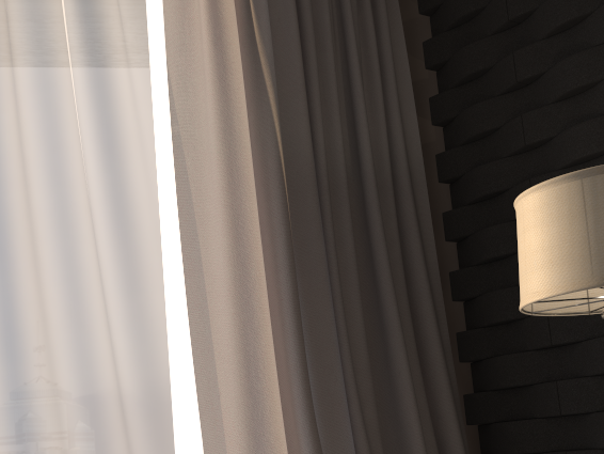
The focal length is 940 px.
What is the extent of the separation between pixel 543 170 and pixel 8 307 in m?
1.55

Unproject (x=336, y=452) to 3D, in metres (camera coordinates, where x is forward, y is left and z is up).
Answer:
(2.60, -0.10, -0.63)

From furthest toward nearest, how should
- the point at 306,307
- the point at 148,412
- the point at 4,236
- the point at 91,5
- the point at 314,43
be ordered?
the point at 314,43 > the point at 306,307 > the point at 91,5 > the point at 148,412 > the point at 4,236

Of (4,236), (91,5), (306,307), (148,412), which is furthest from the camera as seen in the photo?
(306,307)

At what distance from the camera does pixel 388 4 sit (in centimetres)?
336

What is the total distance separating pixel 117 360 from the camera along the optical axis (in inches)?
93.2

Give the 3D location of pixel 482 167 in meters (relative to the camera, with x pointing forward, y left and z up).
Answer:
(2.93, -0.57, 0.19)

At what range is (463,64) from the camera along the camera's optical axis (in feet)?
9.96

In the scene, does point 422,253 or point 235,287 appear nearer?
point 235,287

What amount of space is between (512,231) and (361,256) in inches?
19.1

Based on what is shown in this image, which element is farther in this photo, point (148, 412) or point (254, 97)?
point (254, 97)

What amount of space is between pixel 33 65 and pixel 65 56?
0.08m

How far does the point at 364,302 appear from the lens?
2.95 metres

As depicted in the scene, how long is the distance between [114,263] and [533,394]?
49.8 inches

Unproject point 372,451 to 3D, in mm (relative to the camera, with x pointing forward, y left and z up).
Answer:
(2677, -205, -649)

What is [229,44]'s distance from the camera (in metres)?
2.75

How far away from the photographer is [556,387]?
2.62m

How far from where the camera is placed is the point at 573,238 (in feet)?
5.68

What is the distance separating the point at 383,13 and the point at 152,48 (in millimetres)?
974

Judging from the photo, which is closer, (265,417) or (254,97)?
(265,417)

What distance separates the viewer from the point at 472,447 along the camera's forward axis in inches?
119

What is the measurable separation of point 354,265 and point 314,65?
641 millimetres

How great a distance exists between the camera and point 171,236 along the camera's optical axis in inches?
100
